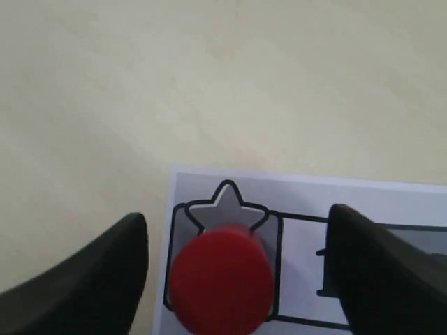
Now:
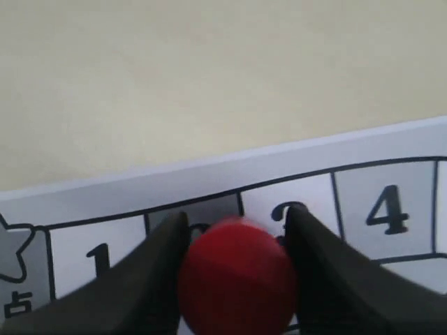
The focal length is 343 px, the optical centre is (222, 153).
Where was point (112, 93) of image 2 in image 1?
[368, 96]
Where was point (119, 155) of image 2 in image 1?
[365, 160]
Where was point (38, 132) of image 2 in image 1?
[287, 118]
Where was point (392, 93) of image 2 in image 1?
out of view
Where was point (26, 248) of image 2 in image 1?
[259, 227]
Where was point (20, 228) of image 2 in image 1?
[254, 208]
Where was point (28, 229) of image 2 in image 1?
[262, 211]
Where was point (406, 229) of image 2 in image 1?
out of view
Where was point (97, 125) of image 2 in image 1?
[347, 125]
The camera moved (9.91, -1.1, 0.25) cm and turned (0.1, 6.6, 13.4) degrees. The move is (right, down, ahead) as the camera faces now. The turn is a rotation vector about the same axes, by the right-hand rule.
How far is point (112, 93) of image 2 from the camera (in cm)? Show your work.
In image 1: (368, 96)
Lens distortion: small
Without the rotation = (368, 96) rotated by (-0.1, -6.6, -13.4) degrees = (307, 72)
Parallax in x = 307 - 112 = 195 px
Pixels from centre = 307 - 222 = 85 px
Depth = (focal length * move right - pixels from centre * move ahead) / parallax = (343 * 9.91 - 85 * 0.25) / 195 = (3399.13 - 21.25) / 195 = 3377.88 / 195 = 17.3 cm
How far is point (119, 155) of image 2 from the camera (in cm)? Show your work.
In image 1: (365, 160)
Lens distortion: small
Without the rotation = (365, 160) rotated by (-0.1, -6.6, -13.4) degrees = (319, 133)
Parallax in x = 319 - 119 = 200 px
Pixels from centre = 319 - 222 = 97 px
Depth = (focal length * move right - pixels from centre * move ahead) / parallax = (343 * 9.91 - 97 * 0.25) / 200 = (3399.13 - 24.25) / 200 = 3374.88 / 200 = 16.9 cm
